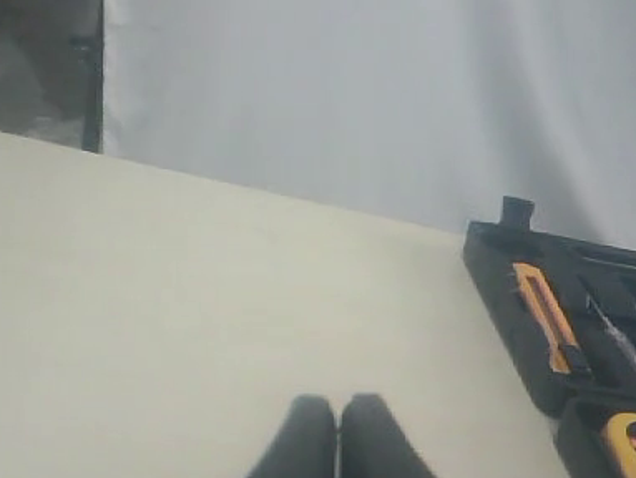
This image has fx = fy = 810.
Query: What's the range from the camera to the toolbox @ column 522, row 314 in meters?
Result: 0.484
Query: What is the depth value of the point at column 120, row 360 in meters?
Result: 0.394
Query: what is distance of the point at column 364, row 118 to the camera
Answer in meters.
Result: 0.685
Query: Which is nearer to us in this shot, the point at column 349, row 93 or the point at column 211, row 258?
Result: point at column 211, row 258
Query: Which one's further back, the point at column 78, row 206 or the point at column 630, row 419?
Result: point at column 78, row 206
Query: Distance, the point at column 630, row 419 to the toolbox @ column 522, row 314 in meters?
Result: 0.112
